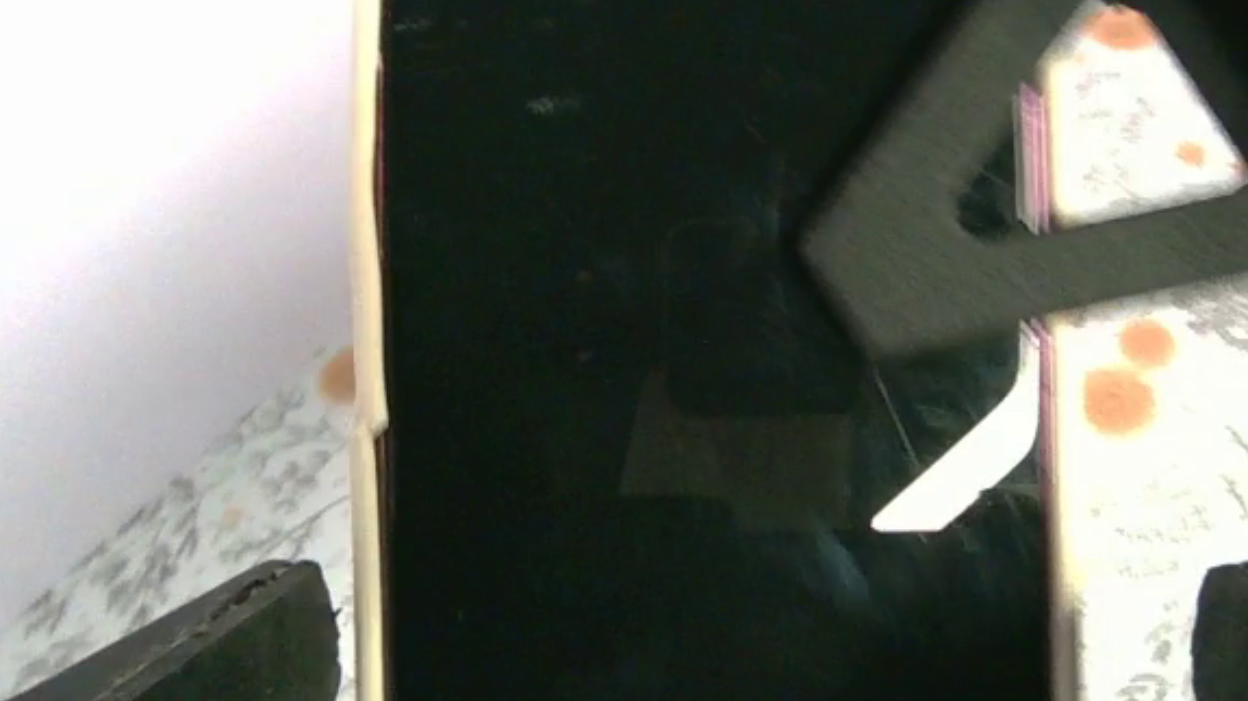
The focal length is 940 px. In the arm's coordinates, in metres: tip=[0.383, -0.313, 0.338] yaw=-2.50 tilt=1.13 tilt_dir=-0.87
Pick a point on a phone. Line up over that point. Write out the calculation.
Phone: at (702, 574)
Where the gripper would land: (767, 614)
Error right in the picture ≈ -0.006 m
Error up in the picture ≈ 0.003 m
Picture right, in the arm's axes = (cos(yaw), sin(yaw)) = (cos(-2.50), sin(-2.50)) = (-0.801, -0.598)
Picture up, in the arm's axes = (-sin(yaw), cos(yaw)) = (0.598, -0.801)
Move = error right × picture right + error up × picture up = -0.006 × (-0.801, -0.598) + 0.003 × (0.598, -0.801) = (0.007, 0.001) m
New position = tip + move = (0.383, -0.313) + (0.007, 0.001) = (0.390, -0.312) m
Length of the move = √(0.007² + 0.001²) = 0.007 m
Lined up to begin with (within 0.02 m)? 0.007 < 0.02, so yes
